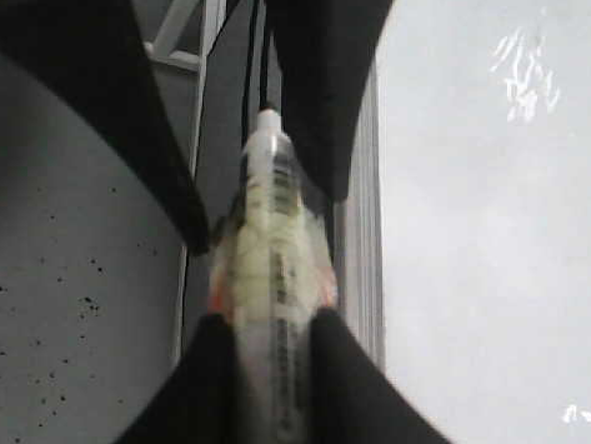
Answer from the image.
Of the point at (521, 229) and the point at (73, 309), nearest the camera position is the point at (521, 229).
From where the picture was taken, the point at (88, 83) is about 9.9 cm away.
The camera sees the point at (477, 224) at a depth of 26.9 cm.
Between the point at (426, 125) and the point at (175, 248), the object deeper in the scene is the point at (175, 248).
As the crow flies, the point at (175, 248) to the point at (88, 83) is 101.9 cm.
By my estimate, the point at (535, 372) is 24.5 cm from the camera.
